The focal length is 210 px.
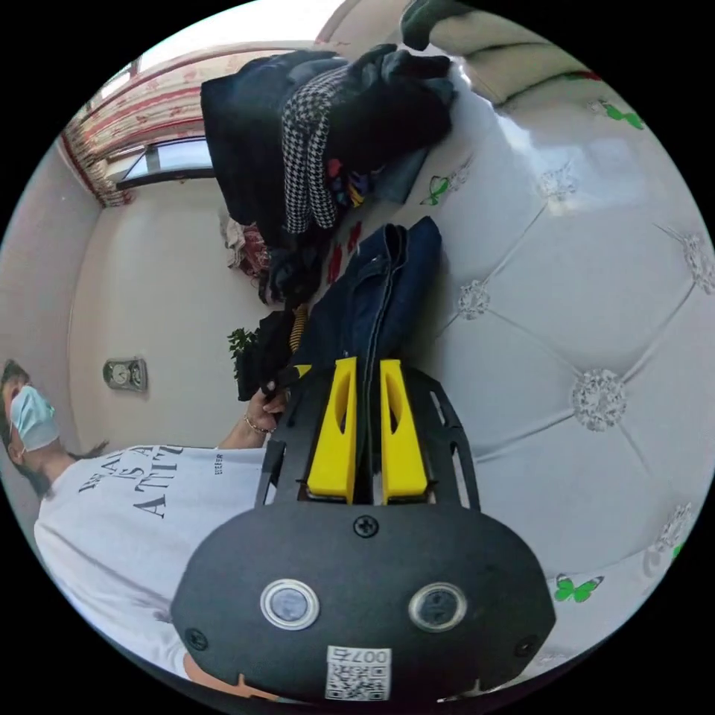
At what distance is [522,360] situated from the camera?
11.6 cm

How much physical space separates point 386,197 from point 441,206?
13.9 cm

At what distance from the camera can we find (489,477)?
0.413 feet

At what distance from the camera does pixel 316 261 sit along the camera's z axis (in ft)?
2.562

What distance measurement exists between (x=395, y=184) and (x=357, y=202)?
12.1 centimetres

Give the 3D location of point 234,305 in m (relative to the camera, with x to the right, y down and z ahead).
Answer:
(-1.018, -0.497, 1.515)

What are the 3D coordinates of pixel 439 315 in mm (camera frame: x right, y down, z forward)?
(79, -50, 194)

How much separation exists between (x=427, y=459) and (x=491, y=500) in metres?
0.114

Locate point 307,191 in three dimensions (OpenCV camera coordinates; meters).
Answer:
(-0.092, -0.317, 0.298)

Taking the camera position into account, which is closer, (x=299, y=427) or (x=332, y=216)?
(x=299, y=427)

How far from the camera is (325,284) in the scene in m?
0.708

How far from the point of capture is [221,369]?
4.637 ft

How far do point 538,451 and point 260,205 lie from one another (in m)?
0.536

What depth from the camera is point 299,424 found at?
0.080 m

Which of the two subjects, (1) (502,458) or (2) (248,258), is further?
(2) (248,258)

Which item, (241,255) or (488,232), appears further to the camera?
(241,255)

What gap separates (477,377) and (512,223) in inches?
5.04

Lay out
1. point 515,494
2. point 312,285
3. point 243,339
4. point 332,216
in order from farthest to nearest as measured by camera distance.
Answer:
point 243,339 → point 312,285 → point 332,216 → point 515,494

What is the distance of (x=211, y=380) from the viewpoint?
4.490 ft

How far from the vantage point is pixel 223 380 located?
4.599 feet

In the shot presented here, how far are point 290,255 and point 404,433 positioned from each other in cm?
82.8

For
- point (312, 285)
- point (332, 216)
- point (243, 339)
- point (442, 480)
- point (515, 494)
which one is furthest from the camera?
point (243, 339)

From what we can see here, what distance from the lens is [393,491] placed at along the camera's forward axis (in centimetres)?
5.9
